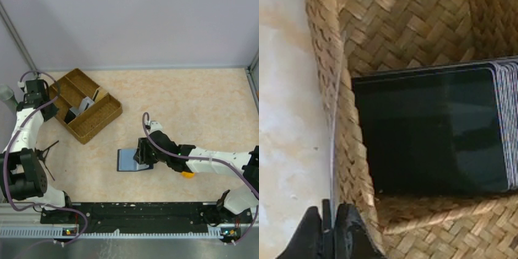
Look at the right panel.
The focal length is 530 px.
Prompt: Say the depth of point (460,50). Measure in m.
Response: It's 0.286 m away.

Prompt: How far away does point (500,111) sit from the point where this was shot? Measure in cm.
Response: Somewhere near 22.4 cm.

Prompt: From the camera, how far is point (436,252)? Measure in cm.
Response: It's 30.1 cm away.

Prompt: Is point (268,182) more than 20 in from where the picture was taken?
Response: no

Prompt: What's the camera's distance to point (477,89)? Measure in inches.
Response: 8.9 in.

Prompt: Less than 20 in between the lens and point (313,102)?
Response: yes

